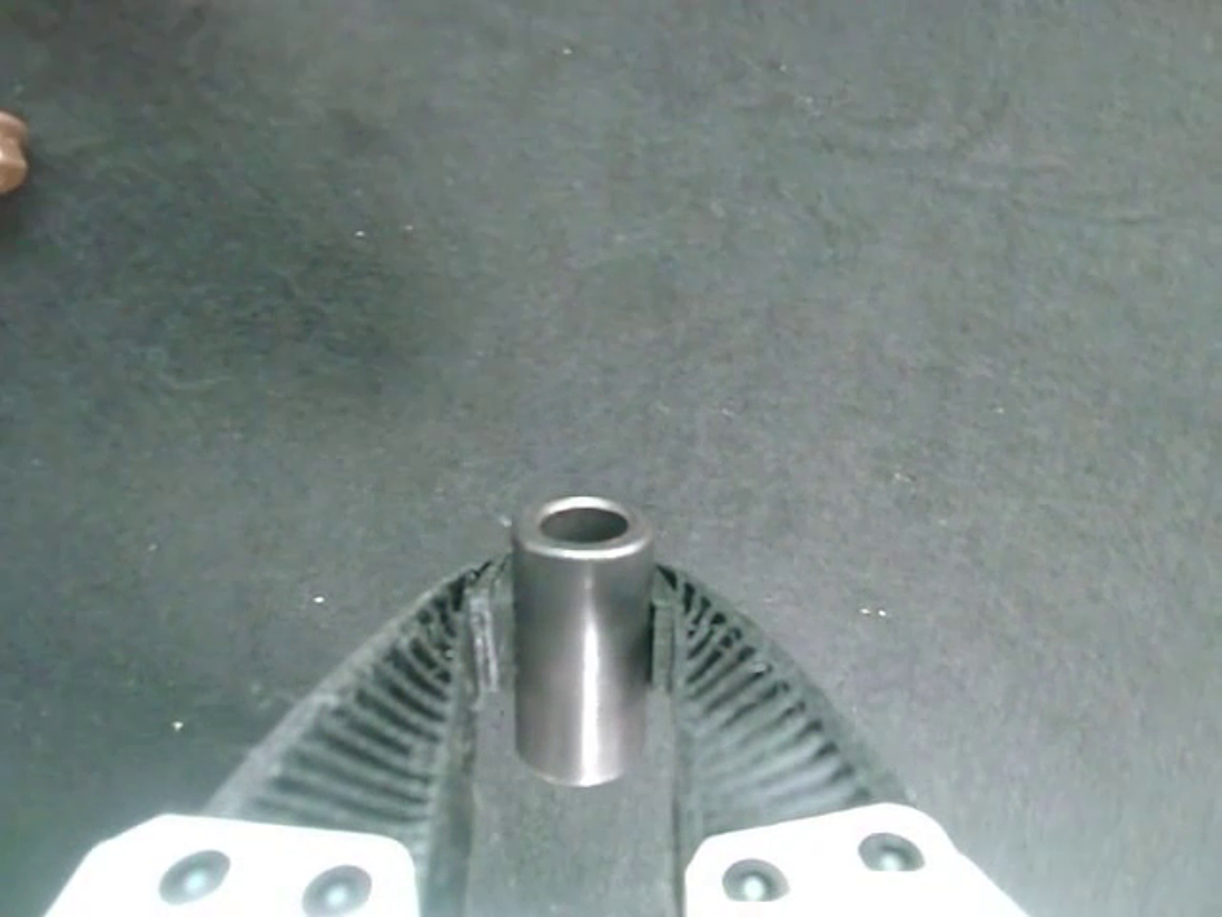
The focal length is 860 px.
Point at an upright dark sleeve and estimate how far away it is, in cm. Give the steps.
Position in the image: (579, 631)
Endpoints: (581, 495), (588, 785)
Span in pixels = √((588 − 581)² + (785 − 495)²) = 290 px
True span ≈ 4.3 cm
Distance from the camera = focal length × true span ÷ span in pixels = 860 × 4.3 ÷ 290 = 12.8 cm
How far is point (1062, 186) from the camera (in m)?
0.218
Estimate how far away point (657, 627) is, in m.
0.125
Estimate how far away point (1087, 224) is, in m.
0.220
